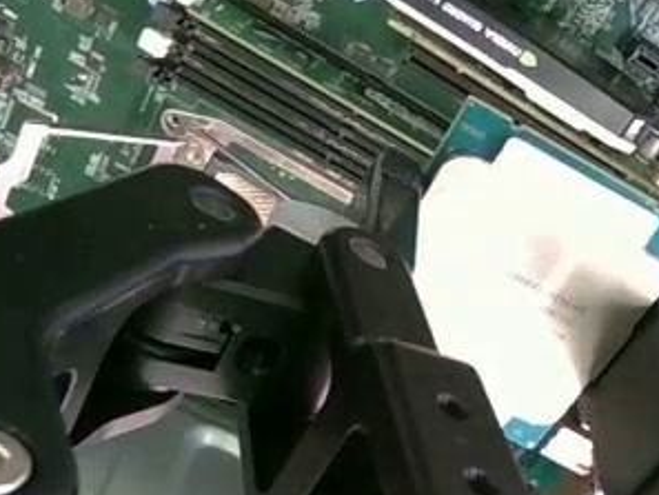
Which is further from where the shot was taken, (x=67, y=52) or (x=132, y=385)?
(x=67, y=52)

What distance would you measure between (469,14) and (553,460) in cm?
19.1

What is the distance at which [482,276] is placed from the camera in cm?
14.2

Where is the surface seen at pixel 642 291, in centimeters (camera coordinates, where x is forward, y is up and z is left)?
(14.1, -0.7, -5.2)

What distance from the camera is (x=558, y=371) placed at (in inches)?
5.90

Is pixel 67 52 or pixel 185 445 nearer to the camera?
pixel 67 52

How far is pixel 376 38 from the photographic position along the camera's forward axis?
1.011 ft

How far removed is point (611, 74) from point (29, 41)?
0.202 meters

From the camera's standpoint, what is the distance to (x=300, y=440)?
10.1 cm

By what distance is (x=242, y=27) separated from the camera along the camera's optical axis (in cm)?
29.9

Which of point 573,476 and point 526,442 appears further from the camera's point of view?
point 573,476

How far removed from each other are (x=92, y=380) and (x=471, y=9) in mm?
166

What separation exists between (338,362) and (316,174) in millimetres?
237

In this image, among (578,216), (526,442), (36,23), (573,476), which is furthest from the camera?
(573,476)

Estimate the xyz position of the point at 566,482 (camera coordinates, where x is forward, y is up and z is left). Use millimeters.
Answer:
(361, -101, -102)

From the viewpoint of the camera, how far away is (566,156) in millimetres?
136

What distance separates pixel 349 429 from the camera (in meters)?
0.091

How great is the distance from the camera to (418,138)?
0.319 metres

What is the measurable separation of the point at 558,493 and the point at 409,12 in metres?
0.225

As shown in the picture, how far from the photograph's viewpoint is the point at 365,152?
32.4 cm

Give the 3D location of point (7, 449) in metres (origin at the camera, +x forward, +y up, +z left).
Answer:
(0.070, -0.016, 0.025)

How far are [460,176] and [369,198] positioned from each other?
0.015 metres

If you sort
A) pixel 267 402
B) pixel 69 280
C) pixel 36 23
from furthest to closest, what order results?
pixel 36 23
pixel 267 402
pixel 69 280
